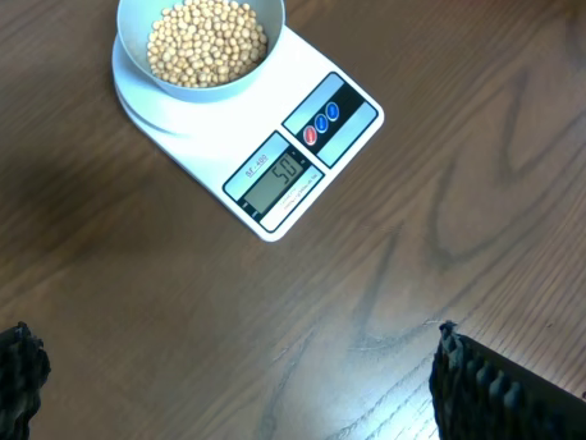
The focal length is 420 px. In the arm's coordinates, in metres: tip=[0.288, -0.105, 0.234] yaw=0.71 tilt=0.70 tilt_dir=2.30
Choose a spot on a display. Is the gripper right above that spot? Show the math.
Display: pixel (284, 172)
Going straight down, the gripper lands at: (243, 327)
Error right in the image: about 0.032 m
Error up in the image: about 0.124 m
Image right, in the arm's axes = (cos(yaw), sin(yaw)) = (cos(0.71), sin(0.71)) = (0.758, 0.652)
Image up, in the arm's axes = (-sin(yaw), cos(yaw)) = (-0.652, 0.758)
Move = error right * image right + error up * image up = 0.032 * (0.758, 0.652) + 0.124 * (-0.652, 0.758) = (-0.057, 0.115) m
Target = tip + move = (0.288, -0.105) + (-0.057, 0.115) = (0.231, 0.010) m
Length of the move = sqrt((-0.057)^2 + 0.115^2) = 0.128 m
Lined up (within 0.02 m)? 0.128 >= 0.02, so no
